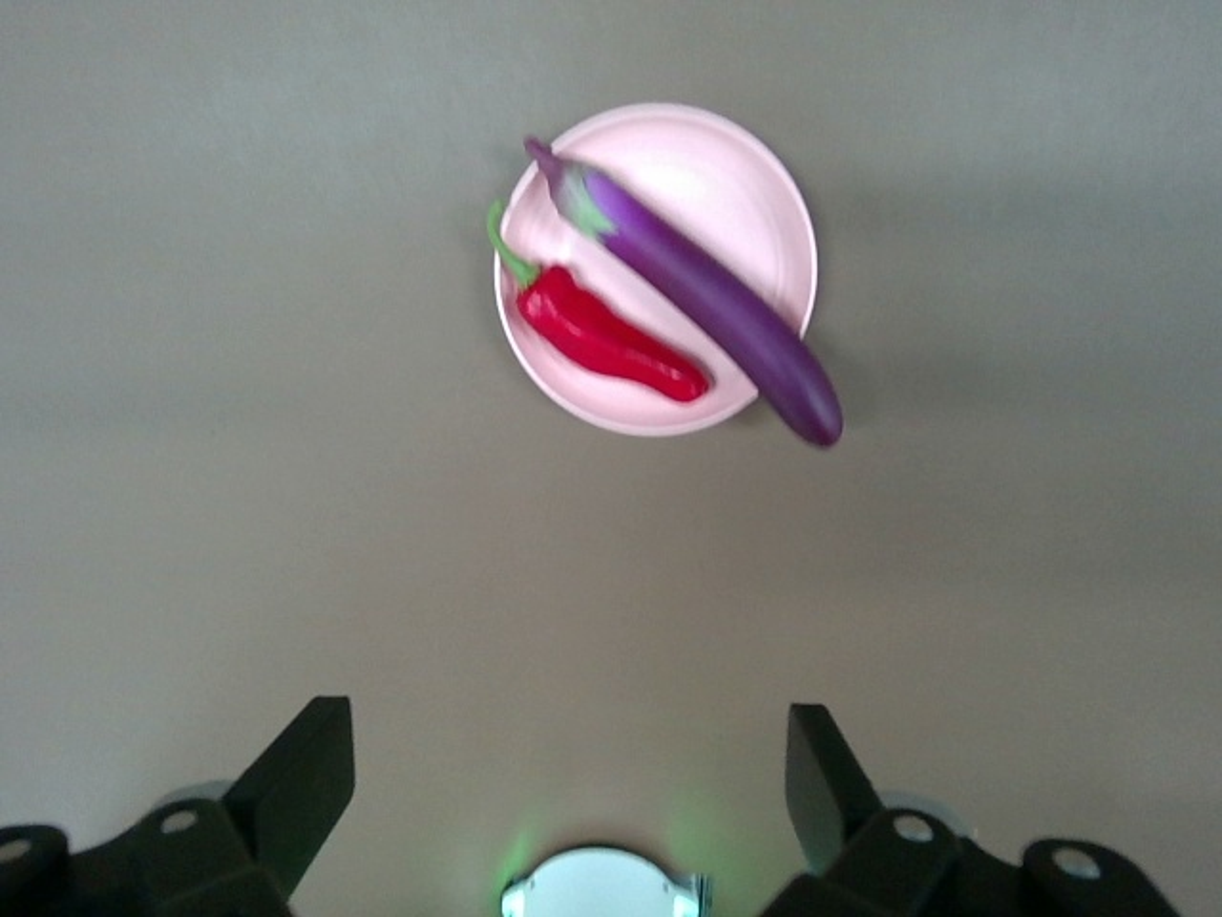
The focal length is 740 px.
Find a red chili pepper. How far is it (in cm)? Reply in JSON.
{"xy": [558, 306], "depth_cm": 45.0}
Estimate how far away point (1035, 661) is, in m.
0.594
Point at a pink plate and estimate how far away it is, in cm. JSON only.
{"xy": [680, 157], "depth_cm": 44.5}
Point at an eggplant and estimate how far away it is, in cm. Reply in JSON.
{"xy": [745, 325], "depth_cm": 43.4}
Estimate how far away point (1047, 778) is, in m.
0.641
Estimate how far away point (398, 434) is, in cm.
53.4
